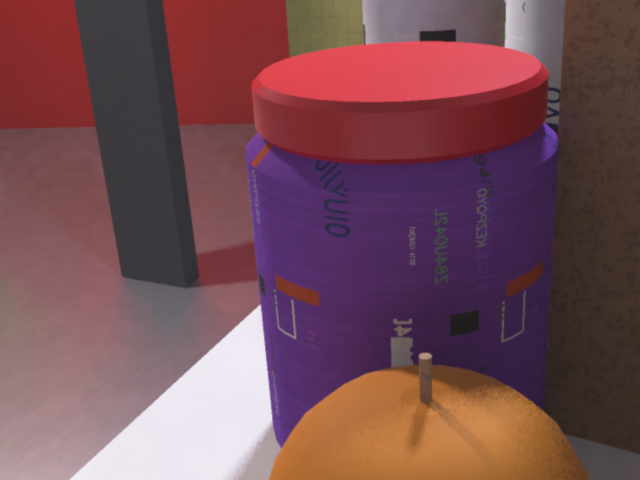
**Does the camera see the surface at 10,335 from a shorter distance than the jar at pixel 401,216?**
Nope.

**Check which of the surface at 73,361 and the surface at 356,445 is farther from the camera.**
The surface at 73,361.

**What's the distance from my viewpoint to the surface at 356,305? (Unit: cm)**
Roughly 20.2 cm.

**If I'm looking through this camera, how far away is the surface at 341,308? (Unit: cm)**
Roughly 20.4 cm.

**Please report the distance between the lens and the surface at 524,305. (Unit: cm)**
Roughly 21.2 cm.

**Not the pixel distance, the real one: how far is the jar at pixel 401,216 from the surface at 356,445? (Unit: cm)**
Roughly 5.7 cm.

